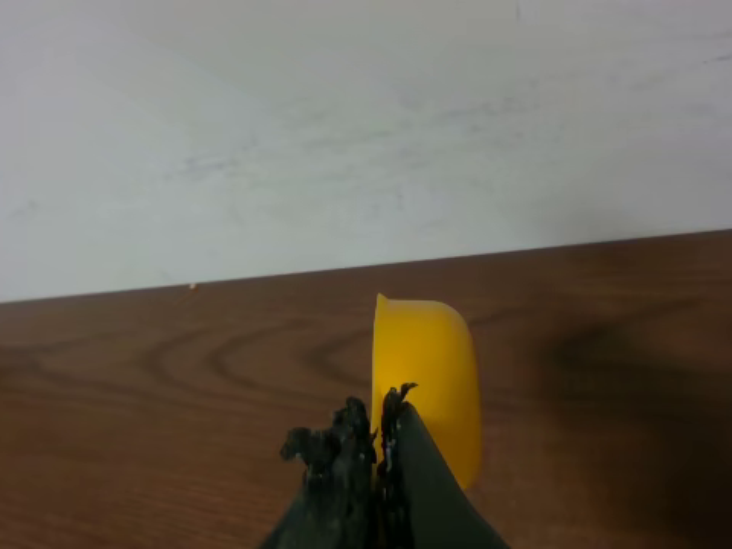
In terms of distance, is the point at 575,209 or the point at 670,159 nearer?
the point at 670,159

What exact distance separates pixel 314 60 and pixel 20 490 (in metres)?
0.461

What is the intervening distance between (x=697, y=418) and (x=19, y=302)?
797 millimetres

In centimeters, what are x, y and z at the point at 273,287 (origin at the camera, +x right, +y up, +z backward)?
(-9.7, -1.3, -52.0)

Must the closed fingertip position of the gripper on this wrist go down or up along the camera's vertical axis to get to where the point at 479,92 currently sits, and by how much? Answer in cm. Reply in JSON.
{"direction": "up", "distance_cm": 16.0}

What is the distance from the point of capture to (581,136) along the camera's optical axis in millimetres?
349

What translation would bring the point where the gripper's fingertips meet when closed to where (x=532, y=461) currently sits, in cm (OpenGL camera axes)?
(10.7, -8.5, -21.9)

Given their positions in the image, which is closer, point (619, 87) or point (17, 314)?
point (619, 87)

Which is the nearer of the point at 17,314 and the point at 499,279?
the point at 499,279

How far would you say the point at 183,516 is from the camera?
1.224 feet

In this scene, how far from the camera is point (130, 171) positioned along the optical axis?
461 mm

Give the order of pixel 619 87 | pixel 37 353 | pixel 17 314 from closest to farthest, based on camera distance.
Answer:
pixel 619 87 → pixel 37 353 → pixel 17 314

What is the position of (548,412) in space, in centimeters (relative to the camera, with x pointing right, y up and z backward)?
(12.3, -9.3, -33.2)

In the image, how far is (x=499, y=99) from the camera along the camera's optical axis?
341 millimetres

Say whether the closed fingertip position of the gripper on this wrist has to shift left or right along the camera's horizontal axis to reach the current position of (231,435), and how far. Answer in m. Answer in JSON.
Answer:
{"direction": "left", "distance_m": 0.111}

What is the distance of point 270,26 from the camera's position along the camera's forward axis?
33.6 cm

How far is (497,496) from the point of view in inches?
12.08

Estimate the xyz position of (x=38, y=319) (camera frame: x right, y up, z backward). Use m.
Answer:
(-0.429, -0.059, -0.643)

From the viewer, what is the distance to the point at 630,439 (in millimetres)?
303

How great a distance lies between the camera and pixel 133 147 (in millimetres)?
439

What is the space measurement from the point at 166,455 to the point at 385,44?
1.207 feet

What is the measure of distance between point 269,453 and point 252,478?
2.1 centimetres

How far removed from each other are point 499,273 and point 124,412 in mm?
375

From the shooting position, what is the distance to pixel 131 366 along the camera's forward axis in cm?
51.4

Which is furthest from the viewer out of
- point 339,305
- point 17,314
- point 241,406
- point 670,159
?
point 17,314

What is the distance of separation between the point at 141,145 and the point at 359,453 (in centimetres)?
43.0

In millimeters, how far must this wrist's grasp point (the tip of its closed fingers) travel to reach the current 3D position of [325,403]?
314
